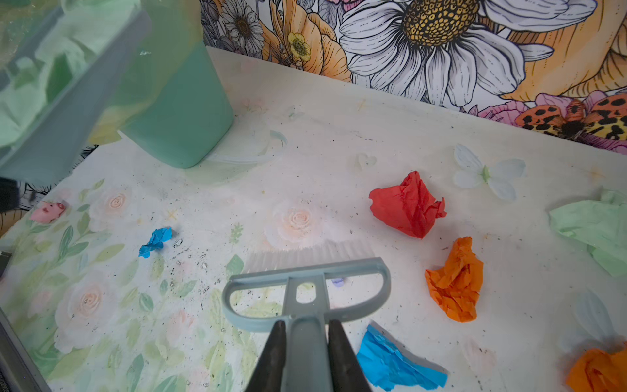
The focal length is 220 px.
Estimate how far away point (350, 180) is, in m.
0.386
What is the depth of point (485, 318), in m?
0.274
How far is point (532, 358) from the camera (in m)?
0.251
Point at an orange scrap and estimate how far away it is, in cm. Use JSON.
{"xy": [456, 282], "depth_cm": 27.3}
